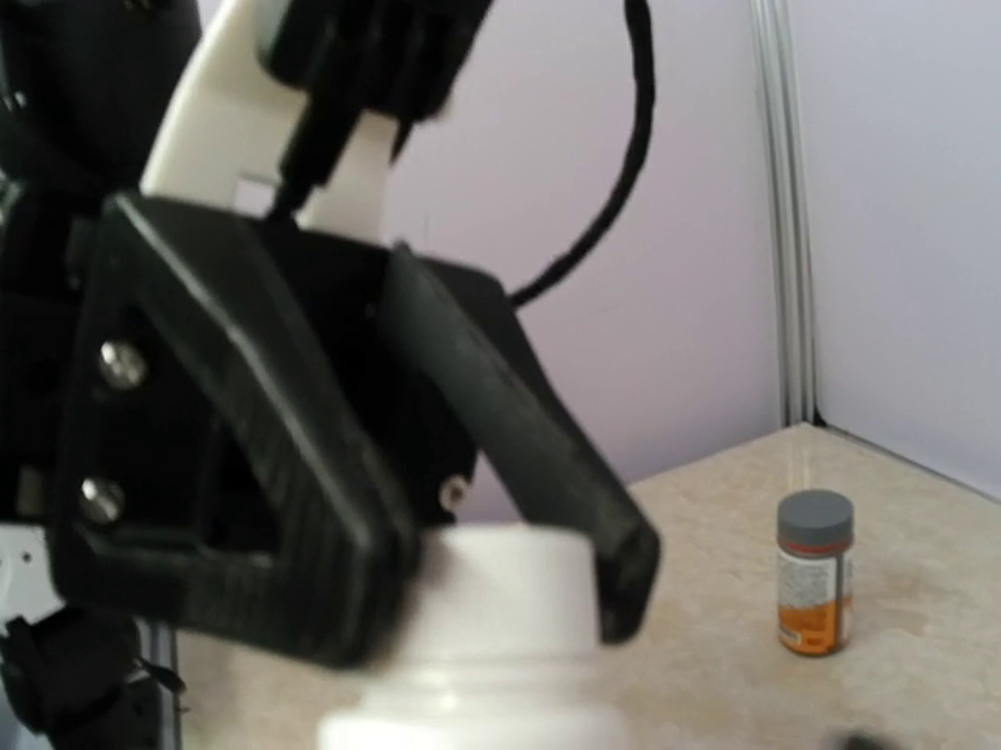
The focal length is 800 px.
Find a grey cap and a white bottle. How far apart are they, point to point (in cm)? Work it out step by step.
Grey cap: at (815, 516), depth ≈ 49.4 cm
White bottle: at (488, 667), depth ≈ 7.1 cm
Gap across the image ≈ 22.1 cm
Depth gap = 49.4 - 7.1 = 42.3 cm
Total distance = √(gap across the image² + depth gap²) = √(22.1² + 42.3²) = 47.7 cm
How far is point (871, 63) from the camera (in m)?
0.705
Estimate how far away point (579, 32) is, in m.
0.736
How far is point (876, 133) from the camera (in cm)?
72.7
